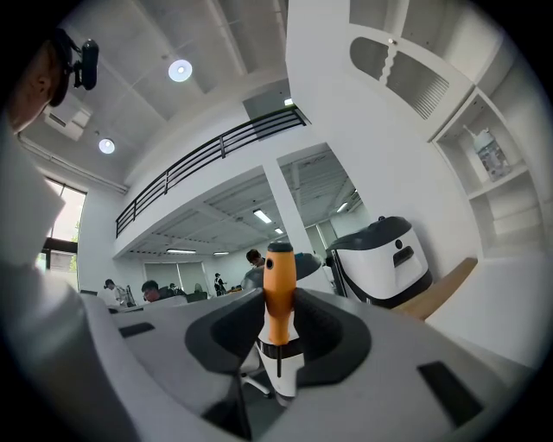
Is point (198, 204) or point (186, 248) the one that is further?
point (186, 248)

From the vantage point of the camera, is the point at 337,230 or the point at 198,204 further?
the point at 337,230

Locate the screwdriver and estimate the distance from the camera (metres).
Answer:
[278,286], 0.097 metres

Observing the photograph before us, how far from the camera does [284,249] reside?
98mm

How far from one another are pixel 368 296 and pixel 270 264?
0.811 m

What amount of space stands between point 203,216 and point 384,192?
3.458 meters

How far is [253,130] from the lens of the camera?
223.1cm

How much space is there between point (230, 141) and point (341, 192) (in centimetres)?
403.0

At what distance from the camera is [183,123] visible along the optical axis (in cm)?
275.6

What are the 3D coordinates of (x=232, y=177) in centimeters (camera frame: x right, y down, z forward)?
(-70.5, -69.9, 183.1)

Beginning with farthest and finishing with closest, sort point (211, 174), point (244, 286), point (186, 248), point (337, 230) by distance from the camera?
point (337, 230) → point (186, 248) → point (211, 174) → point (244, 286)

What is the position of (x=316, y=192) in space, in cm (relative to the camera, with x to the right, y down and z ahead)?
(118.0, -96.7, 391.7)

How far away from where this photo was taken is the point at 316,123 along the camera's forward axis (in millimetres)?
1659

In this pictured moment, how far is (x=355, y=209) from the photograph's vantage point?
5.518 meters

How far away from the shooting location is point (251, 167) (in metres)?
1.798

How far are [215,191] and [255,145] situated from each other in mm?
977

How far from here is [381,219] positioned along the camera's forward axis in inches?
26.04

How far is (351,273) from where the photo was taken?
734mm
